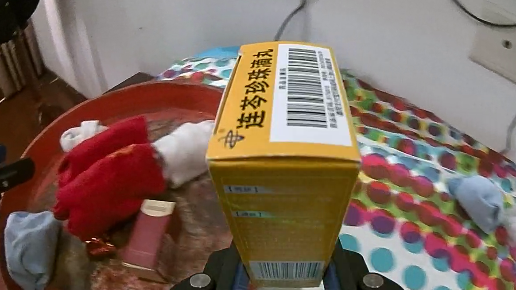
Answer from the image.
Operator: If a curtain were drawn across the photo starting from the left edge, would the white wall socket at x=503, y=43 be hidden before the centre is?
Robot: no
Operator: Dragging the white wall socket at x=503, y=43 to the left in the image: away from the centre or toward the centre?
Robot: toward the centre
